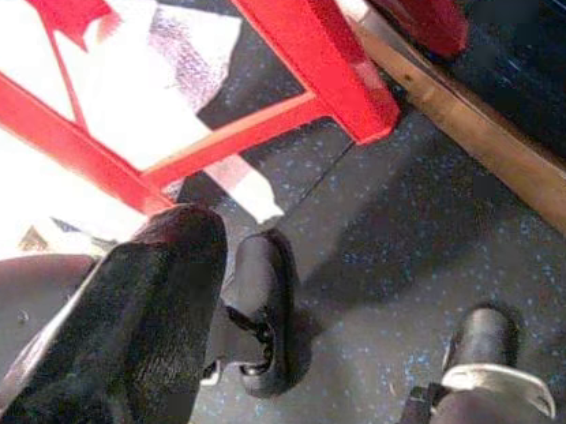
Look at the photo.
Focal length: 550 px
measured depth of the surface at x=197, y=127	812 mm
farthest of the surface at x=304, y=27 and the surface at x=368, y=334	the surface at x=368, y=334
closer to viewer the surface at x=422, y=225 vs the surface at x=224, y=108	the surface at x=422, y=225
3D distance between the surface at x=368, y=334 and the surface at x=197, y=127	381 mm
